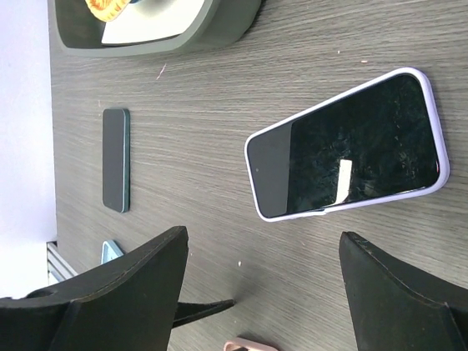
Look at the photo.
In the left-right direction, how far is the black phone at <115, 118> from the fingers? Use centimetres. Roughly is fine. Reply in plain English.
The left/right gap between the gripper fingers and the black phone at <115, 118> measures 21 cm left.
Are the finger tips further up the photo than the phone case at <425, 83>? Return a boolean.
False.
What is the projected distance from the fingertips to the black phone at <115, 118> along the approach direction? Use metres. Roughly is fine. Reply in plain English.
Along the tool axis, the black phone at <115, 118> sits beyond the tool tip by 0.29 m.
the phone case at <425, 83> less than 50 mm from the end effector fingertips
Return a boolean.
false
